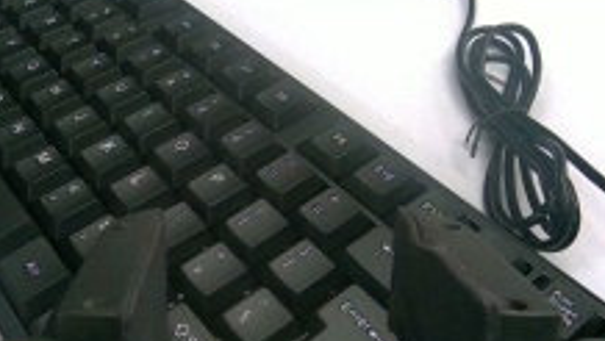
- Is the spot at (356, 170) more distant from the camera than 0.1 m? True or false?
- true
- What depth would a depth sensor at the camera report for the spot at (84, 65)? In m, please. Reply in plain English.
- I'd say 0.217 m.
- Estimate the distance that separates the spot at (6, 259) and the spot at (84, 65). In m, please. Reply in plain English.
- It comes to 0.087 m.
- For the spot at (467, 187) and the spot at (231, 242), whose distance to the camera is larger? Reply in plain English.
- I think the spot at (467, 187).
